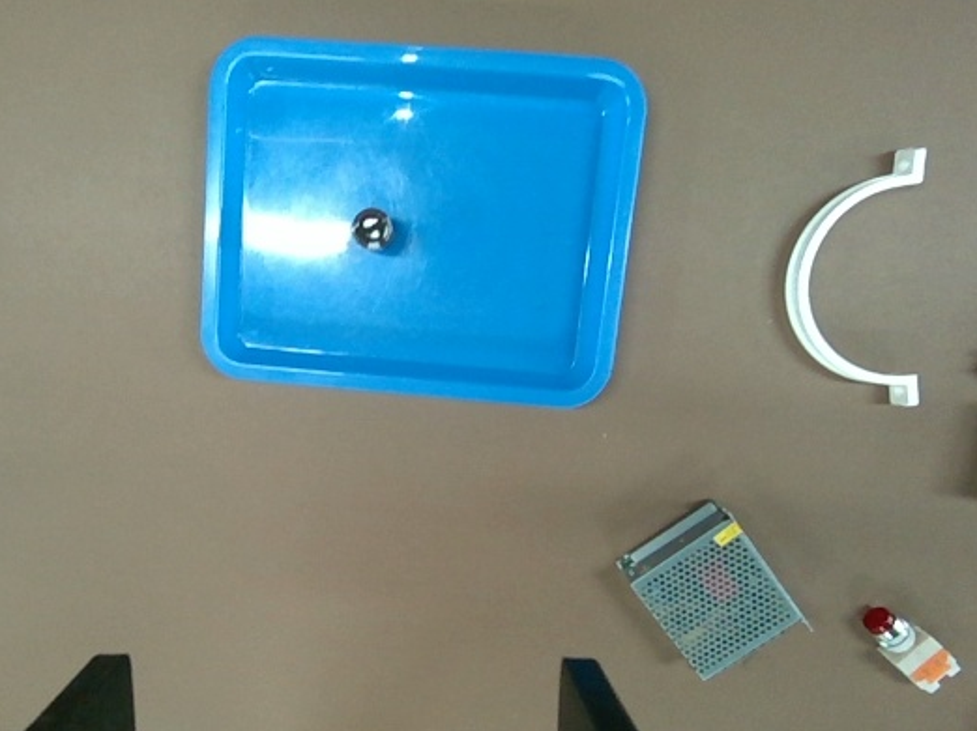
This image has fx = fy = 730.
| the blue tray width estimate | 330 millimetres |
